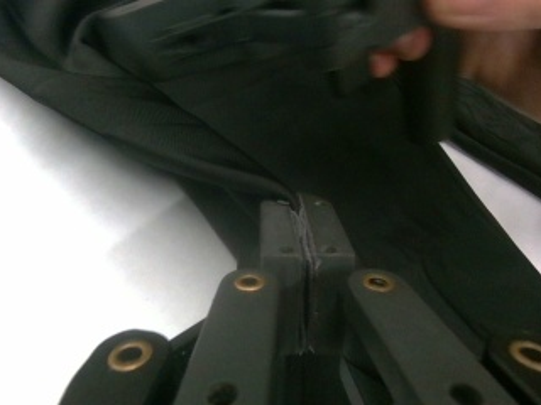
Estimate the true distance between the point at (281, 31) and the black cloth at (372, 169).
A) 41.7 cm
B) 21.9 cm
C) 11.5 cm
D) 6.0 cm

C

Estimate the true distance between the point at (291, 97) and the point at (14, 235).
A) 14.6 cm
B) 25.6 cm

A

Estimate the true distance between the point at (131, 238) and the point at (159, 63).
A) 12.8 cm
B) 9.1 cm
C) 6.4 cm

C

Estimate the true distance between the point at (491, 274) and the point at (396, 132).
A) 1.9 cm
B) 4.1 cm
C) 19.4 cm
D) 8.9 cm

D

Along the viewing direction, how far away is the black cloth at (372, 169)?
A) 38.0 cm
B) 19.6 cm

B

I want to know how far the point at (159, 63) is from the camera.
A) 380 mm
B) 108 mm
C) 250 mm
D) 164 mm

B

